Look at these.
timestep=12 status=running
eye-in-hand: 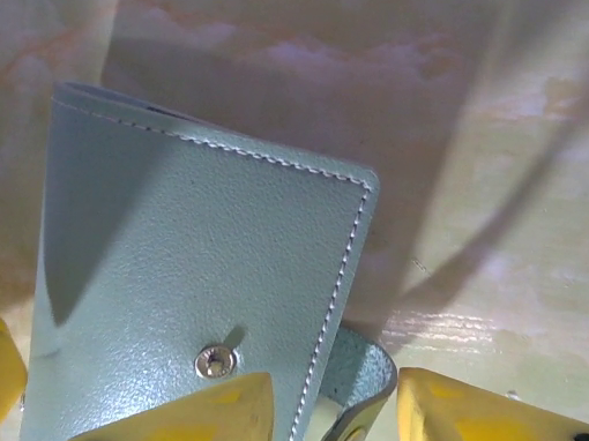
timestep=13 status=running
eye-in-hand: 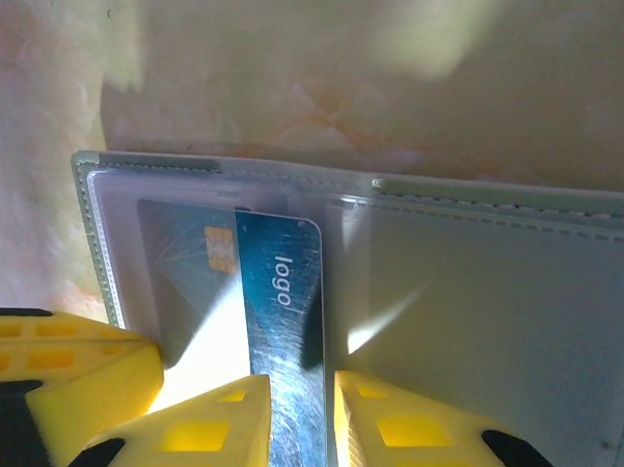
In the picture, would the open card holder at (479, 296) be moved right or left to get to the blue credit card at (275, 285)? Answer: Left
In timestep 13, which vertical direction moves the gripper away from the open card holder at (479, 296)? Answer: Down
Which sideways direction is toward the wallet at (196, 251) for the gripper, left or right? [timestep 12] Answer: Left
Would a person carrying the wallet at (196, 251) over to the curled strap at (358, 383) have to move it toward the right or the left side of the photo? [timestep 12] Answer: Right
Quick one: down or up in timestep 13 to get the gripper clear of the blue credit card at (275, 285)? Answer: Down
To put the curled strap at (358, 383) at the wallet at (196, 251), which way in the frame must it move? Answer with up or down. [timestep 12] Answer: Up
